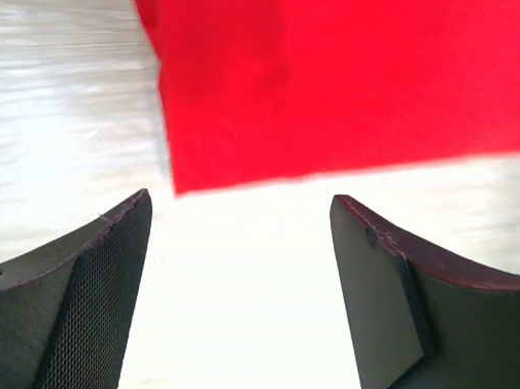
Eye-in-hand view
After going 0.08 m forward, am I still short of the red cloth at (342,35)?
Yep.
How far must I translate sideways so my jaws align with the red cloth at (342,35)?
Right: 0.056 m.
